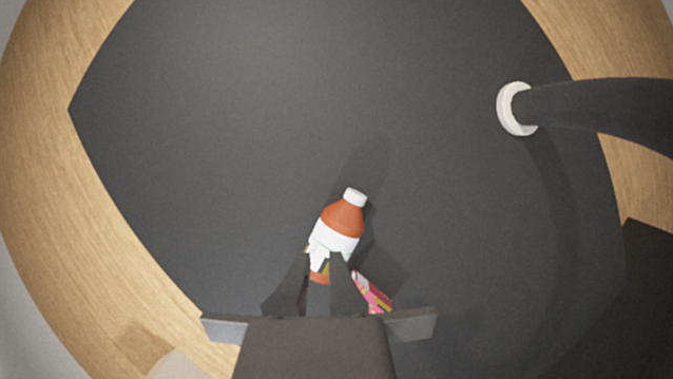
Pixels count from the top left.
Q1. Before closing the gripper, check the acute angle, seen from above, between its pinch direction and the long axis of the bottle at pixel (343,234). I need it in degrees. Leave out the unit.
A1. 62

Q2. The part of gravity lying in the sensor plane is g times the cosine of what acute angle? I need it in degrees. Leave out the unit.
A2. 79

